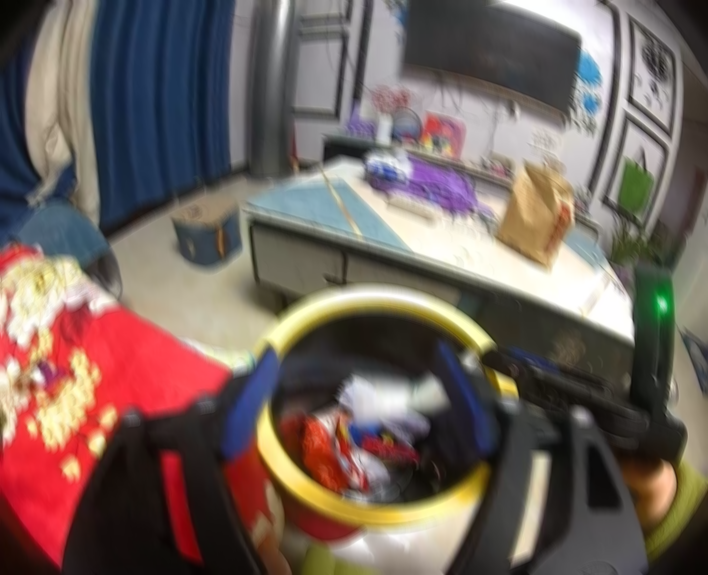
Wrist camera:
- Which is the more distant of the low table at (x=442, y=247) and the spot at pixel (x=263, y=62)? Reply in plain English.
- It's the spot at pixel (x=263, y=62).
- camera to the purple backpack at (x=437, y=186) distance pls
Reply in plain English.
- Approximately 86.7 cm.
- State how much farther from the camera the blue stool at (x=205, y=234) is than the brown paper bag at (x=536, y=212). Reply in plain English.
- 45.4 cm more distance.
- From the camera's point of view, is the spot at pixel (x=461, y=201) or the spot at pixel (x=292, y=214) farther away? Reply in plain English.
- Farther: the spot at pixel (x=461, y=201)
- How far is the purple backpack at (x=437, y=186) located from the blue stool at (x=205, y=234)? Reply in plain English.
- Just about 94.8 cm.
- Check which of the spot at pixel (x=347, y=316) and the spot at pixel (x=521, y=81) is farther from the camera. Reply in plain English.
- That would be the spot at pixel (x=521, y=81).
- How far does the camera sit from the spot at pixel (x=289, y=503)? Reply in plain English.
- It's roughly 16.5 cm from the lens.
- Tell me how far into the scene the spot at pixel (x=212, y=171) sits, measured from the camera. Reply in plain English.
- That's 180.7 cm.
